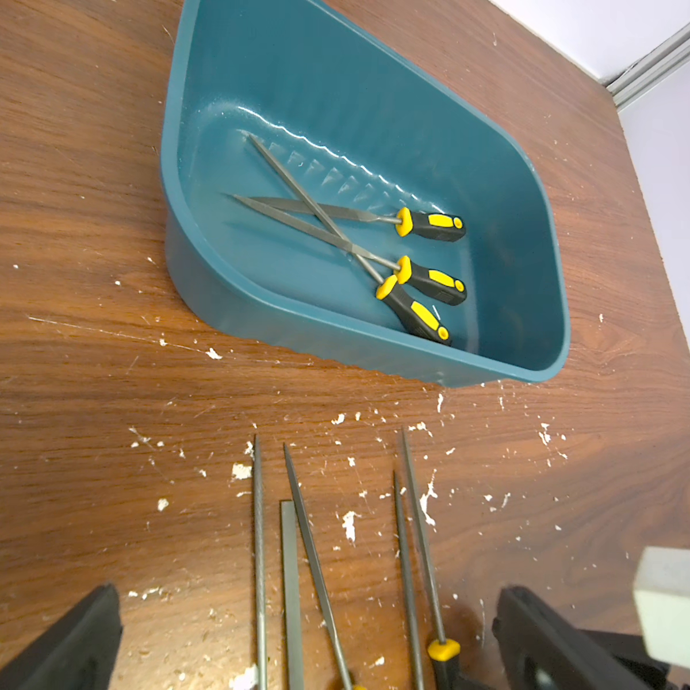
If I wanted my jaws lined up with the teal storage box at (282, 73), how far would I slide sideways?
left 1.2 centimetres
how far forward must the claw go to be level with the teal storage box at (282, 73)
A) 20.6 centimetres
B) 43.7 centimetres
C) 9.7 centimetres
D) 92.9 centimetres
A)
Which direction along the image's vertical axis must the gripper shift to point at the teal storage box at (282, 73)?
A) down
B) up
B)
